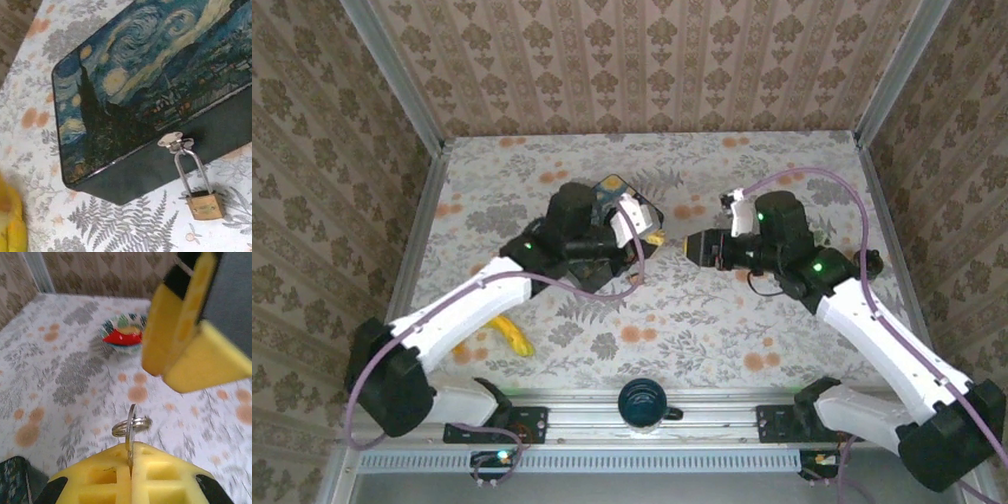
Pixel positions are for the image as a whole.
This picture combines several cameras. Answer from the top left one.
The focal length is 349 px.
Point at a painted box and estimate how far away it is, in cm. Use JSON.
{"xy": [179, 54], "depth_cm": 31.3}
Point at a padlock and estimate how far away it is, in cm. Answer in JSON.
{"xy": [203, 204], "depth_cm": 32.1}
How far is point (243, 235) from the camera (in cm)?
31.0
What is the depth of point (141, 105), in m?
0.323
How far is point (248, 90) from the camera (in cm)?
26.2
